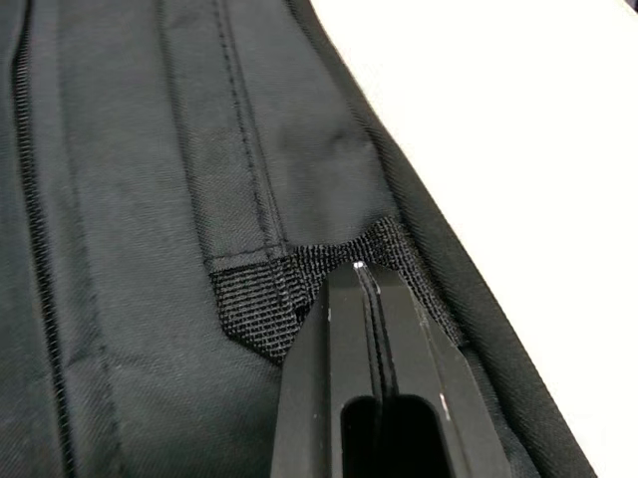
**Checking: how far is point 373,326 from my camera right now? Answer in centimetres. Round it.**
7 centimetres, roughly.

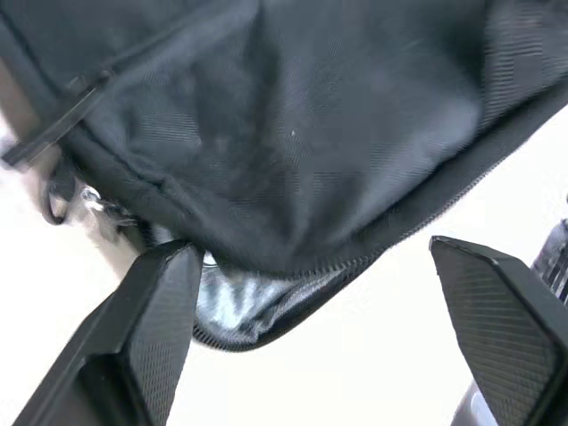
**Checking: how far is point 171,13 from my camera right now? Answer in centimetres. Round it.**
13 centimetres, roughly.

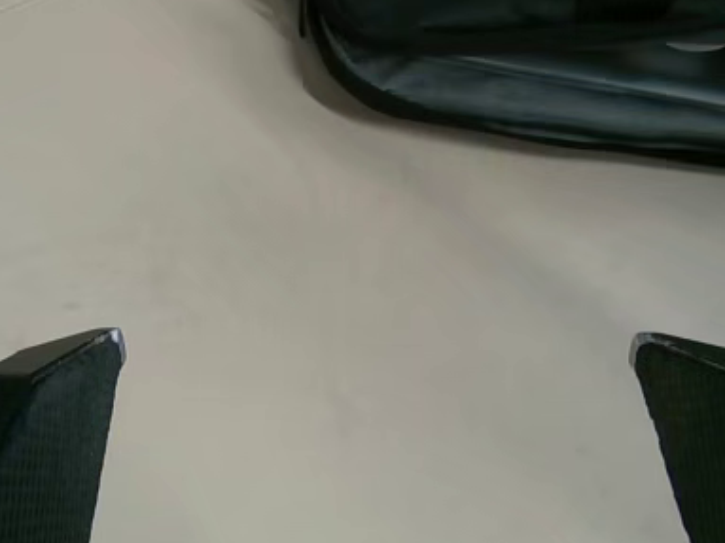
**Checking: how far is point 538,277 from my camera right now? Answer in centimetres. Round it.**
30 centimetres, roughly.

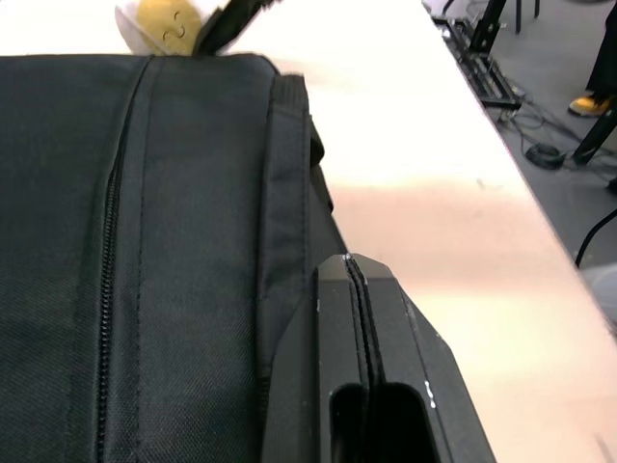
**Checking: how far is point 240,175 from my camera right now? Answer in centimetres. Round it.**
15 centimetres, roughly.

